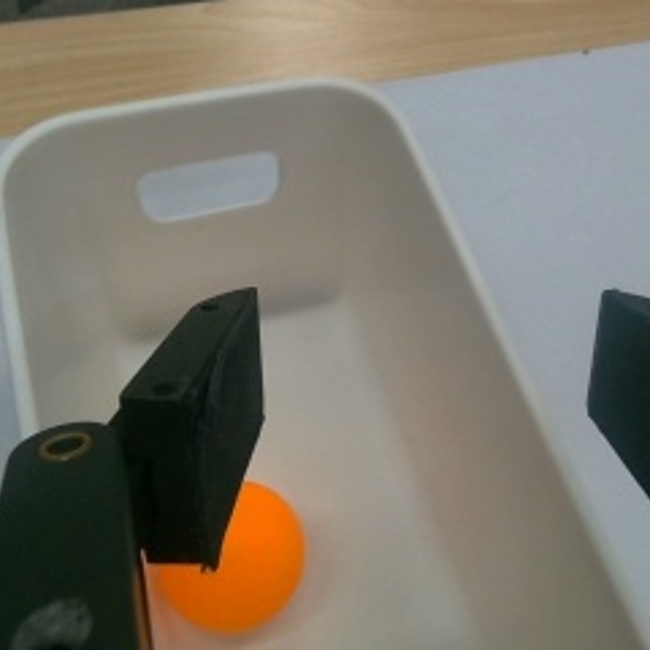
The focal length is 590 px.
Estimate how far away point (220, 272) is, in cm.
20.2
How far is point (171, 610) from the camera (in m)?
0.178
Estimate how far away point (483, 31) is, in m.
0.356
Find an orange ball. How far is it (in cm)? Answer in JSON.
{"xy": [234, 597], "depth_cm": 17.3}
